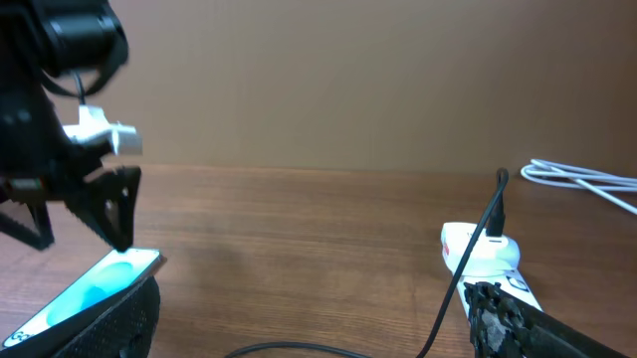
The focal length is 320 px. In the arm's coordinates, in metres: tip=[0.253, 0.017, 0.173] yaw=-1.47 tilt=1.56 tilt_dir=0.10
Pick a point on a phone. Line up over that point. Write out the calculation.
Phone: pixel (122, 268)
Spot straight below the gripper: below the image
Gap right in the image ≈ -0.227 m
Gap up in the image ≈ 0.222 m
Image right, in the arm's axes = (cos(yaw), sin(yaw)) = (cos(-1.47), sin(-1.47)) = (0.101, -0.995)
Image up, in the arm's axes = (-sin(yaw), cos(yaw)) = (0.995, 0.101)
Move = gap right * image right + gap up * image up = -0.227 * (0.101, -0.995) + 0.222 * (0.995, 0.101) = (0.198, 0.248) m
Target = tip + move = (0.253, 0.017) + (0.198, 0.248) = (0.451, 0.265) m
Length of the move = sqrt(0.198^2 + 0.248^2) = 0.317 m
Lined up before moving (within 0.02 m)? 0.317 >= 0.02, so no
